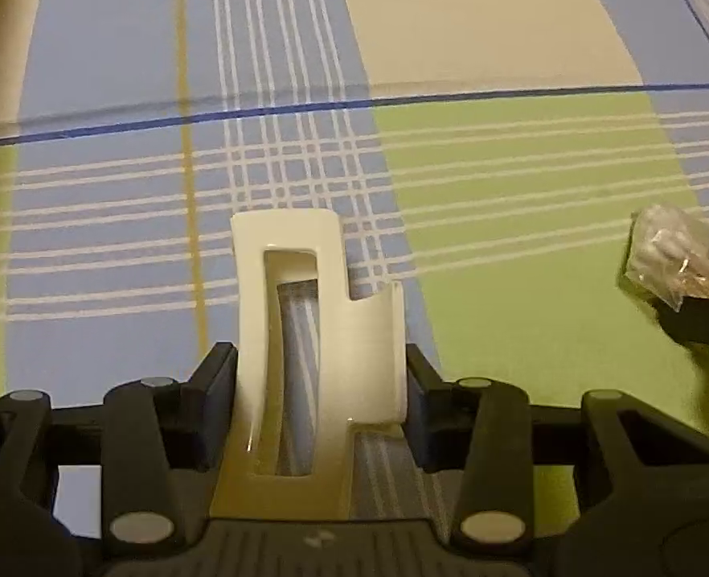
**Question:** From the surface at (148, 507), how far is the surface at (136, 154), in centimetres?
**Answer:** 17.5 centimetres

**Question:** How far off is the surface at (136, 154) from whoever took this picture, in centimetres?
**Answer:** 21.2 centimetres

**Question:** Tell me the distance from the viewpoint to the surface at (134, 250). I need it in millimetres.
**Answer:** 200 millimetres

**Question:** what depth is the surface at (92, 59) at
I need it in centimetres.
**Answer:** 22.3 centimetres

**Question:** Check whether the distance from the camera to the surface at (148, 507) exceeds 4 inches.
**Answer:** Nope

